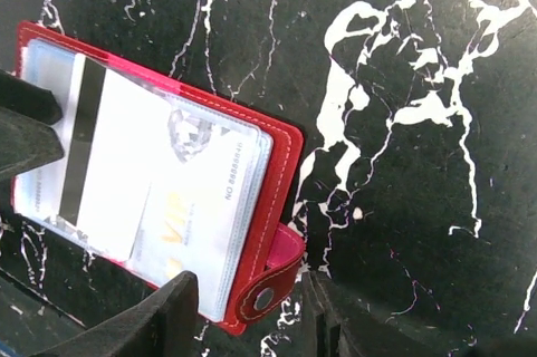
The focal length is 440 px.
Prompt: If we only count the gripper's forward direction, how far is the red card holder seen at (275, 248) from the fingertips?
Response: Roughly 3cm

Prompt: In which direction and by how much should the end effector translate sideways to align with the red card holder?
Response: 1cm right

